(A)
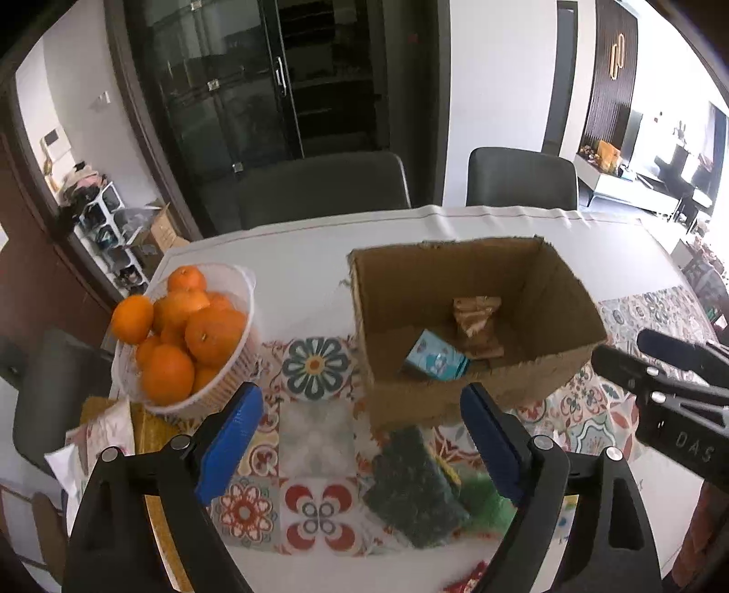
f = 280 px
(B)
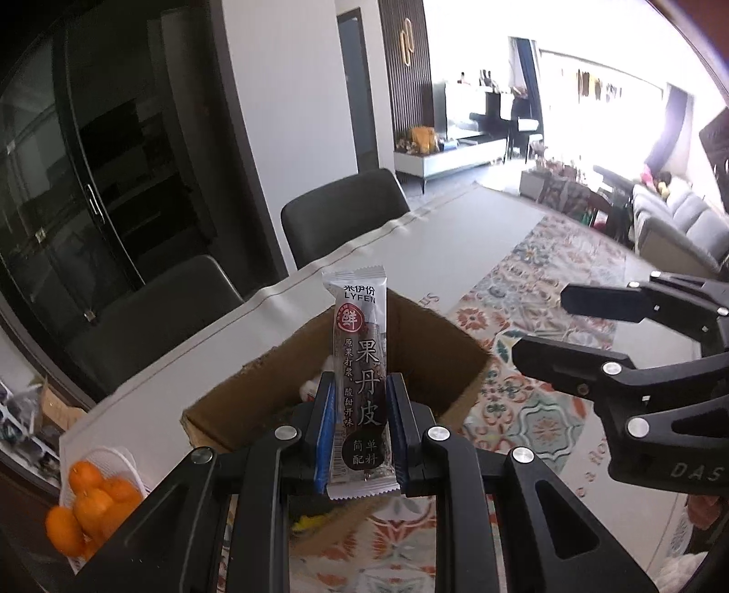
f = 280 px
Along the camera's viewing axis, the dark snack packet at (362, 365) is 118 millimeters out.
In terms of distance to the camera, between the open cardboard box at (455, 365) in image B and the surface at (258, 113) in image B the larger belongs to the surface at (258, 113) in image B.
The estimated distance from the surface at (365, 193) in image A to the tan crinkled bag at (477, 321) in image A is 372 millimeters.
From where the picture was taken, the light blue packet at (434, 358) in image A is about 316 millimeters away.
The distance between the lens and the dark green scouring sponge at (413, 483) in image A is 229 millimeters.
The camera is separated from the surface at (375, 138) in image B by 2649 millimeters.
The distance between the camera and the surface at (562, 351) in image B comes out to 85 millimeters.
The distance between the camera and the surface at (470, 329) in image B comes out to 425 millimeters.
